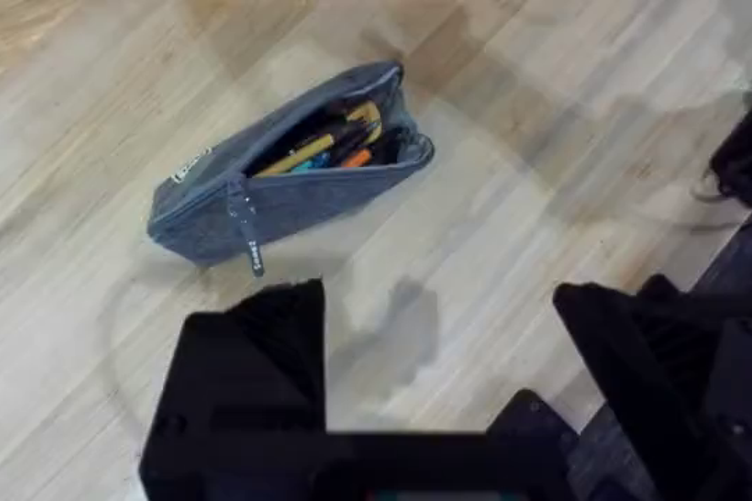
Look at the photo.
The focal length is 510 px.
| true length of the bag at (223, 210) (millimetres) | 230 |
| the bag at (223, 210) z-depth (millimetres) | 365 |
